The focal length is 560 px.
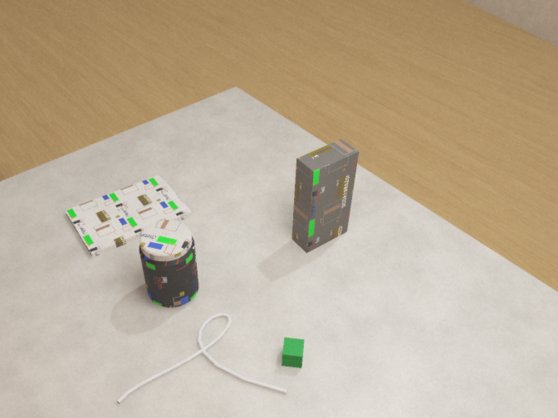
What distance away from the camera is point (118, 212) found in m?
1.000

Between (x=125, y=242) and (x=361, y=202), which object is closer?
(x=125, y=242)

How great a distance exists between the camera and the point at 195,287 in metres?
0.861

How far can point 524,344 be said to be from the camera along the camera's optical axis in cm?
83.0

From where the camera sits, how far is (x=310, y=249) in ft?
3.122

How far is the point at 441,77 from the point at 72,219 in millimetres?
2222

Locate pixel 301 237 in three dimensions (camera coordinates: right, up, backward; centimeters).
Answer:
(3.7, -4.8, -94.7)

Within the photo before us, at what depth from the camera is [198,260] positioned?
93.5 cm

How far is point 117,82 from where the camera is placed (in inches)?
105.08

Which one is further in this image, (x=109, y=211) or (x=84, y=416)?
(x=109, y=211)

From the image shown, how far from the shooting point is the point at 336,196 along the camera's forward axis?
91.1 cm

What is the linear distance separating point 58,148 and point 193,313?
165.4 centimetres

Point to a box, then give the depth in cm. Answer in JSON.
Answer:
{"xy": [323, 194], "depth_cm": 88.4}

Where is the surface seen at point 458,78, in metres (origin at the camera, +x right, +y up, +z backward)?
(0.869, 0.632, -2.764)

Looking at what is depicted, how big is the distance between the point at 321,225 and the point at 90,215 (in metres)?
0.412

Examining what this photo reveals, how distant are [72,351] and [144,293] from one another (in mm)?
138

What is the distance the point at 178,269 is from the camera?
2.633 ft

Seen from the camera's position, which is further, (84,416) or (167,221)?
(167,221)

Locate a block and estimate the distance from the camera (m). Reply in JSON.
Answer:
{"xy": [292, 352], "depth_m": 0.773}

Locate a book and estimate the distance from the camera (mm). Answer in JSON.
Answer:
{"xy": [125, 214], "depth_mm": 998}
